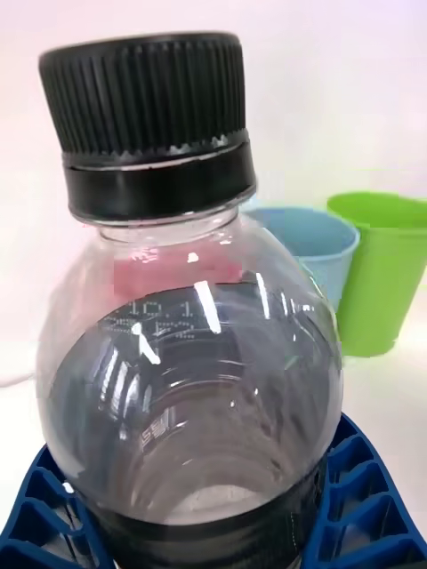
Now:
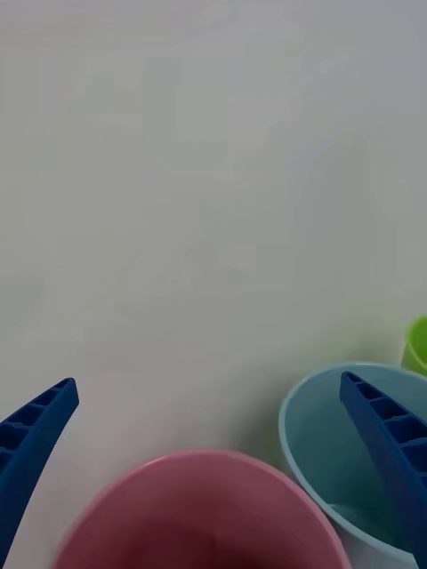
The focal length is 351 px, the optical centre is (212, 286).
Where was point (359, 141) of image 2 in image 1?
[300, 53]
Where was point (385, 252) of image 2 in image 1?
[322, 141]
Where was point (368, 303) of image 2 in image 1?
[309, 178]
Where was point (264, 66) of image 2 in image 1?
out of view
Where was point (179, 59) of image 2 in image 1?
out of view
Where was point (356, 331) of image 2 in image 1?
[299, 198]
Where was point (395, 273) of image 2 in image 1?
[332, 159]
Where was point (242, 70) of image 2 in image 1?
out of view
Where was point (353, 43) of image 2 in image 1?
out of view
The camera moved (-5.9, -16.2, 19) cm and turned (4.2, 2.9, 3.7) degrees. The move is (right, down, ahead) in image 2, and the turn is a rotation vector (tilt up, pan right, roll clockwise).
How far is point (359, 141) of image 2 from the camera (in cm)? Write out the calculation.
Match in image 1: (300, 53)
Lens distortion: small
Corrected for the turn = (300, 53) rotated by (-4.2, -2.9, -3.7) degrees = (264, 86)
Disparity in x = 264 - 359 = -95 px
Pixels from centre = 264 - 212 = 52 px
Depth = (focal length · move right - pixels from centre · move ahead) / disparity = (351 · (-5.9) - 52 · 19) / (-95) = (-2070.9 - 988) / (-95) = -3058.9 / (-95) = 32.2 cm
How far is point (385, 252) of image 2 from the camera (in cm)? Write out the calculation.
Match in image 1: (322, 141)
Lens distortion: small
Corrected for the turn = (322, 141) rotated by (-4.2, -2.9, -3.7) degrees = (292, 166)
Disparity in x = 292 - 385 = -93 px
Pixels from centre = 292 - 212 = 80 px
Depth = (focal length · move right - pixels from centre · move ahead) / disparity = (351 · (-5.9) - 80 · 19) / (-93) = (-2070.9 - 1520) / (-93) = -3590.9 / (-93) = 38.6 cm
